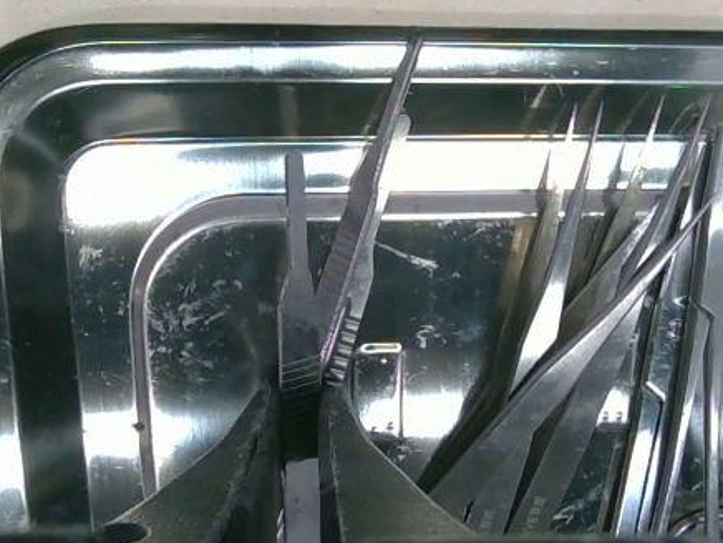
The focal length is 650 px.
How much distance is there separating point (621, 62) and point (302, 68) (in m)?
0.072

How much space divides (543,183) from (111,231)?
9.8 cm

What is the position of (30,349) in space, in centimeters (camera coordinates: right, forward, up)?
(-7.4, 14.1, -1.7)

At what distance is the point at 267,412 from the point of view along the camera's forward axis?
0.124 meters

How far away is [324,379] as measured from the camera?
0.450 ft

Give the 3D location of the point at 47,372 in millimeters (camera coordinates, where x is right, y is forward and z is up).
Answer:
(-71, 142, -23)

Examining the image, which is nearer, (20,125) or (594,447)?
(20,125)

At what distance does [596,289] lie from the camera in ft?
0.510

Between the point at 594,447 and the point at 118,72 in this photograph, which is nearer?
the point at 118,72

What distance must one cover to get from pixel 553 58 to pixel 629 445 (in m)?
0.097

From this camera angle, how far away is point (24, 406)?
0.142 meters

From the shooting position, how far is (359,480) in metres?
0.090

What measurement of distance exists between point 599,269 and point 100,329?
0.117 metres

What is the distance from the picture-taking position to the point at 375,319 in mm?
151

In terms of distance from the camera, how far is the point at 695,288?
0.159 meters

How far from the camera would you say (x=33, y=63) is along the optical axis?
5.13 inches

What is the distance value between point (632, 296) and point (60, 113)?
0.445 feet

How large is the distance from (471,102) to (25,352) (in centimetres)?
11.4

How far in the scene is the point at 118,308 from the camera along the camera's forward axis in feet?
0.472

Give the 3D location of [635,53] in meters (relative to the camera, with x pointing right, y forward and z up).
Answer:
(0.062, 0.148, 0.049)
